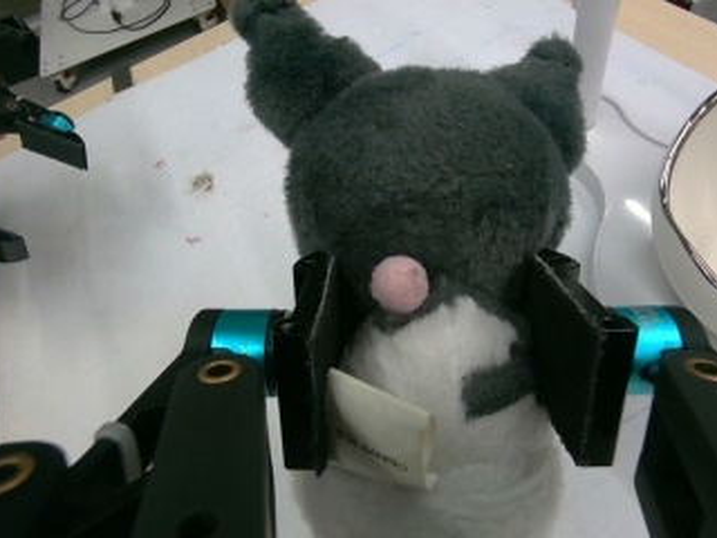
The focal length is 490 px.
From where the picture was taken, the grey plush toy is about 0.081 metres away.
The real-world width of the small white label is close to 0.018 metres.
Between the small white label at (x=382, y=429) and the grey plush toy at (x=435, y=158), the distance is 0.044 metres.
